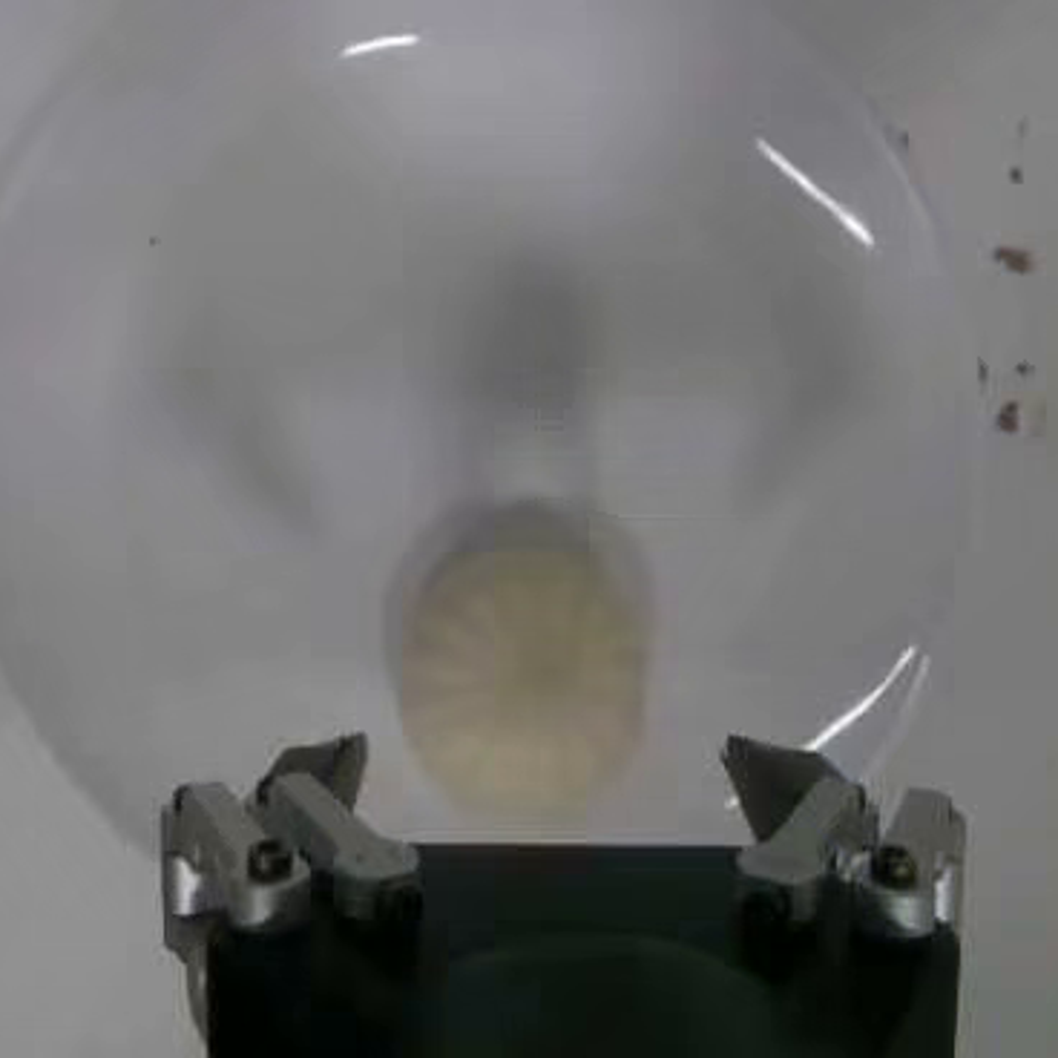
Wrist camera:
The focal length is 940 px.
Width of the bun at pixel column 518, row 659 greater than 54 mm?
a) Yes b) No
a

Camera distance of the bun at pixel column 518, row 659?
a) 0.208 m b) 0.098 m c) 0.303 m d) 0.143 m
c

